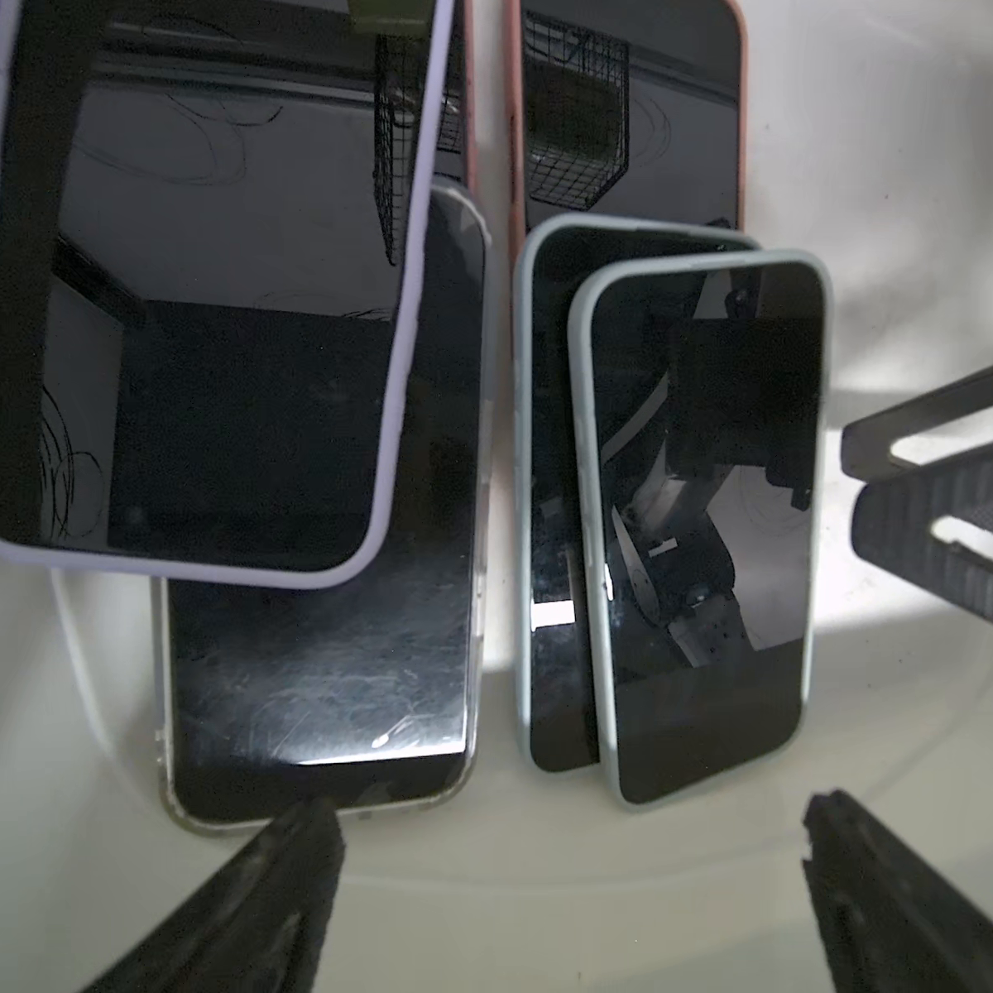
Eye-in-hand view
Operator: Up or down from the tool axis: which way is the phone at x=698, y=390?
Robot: up
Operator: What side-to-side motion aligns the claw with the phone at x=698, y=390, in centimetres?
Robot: right: 3.5 centimetres
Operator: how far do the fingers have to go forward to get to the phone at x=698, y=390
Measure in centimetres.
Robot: approx. 8.3 centimetres
